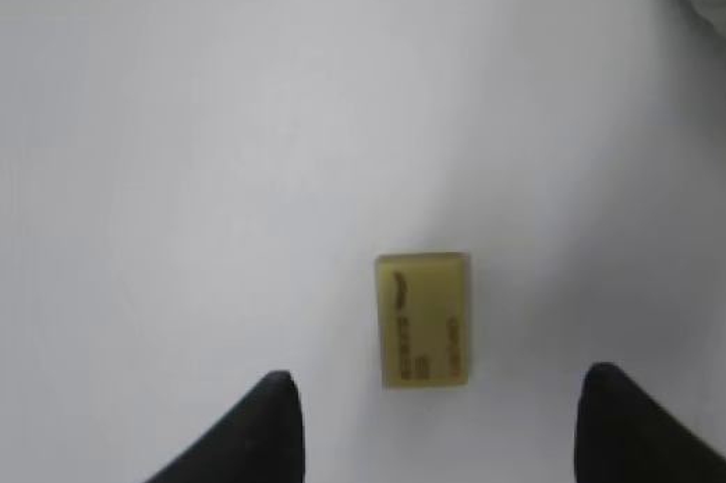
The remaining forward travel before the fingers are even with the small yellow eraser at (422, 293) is 0.042 m.
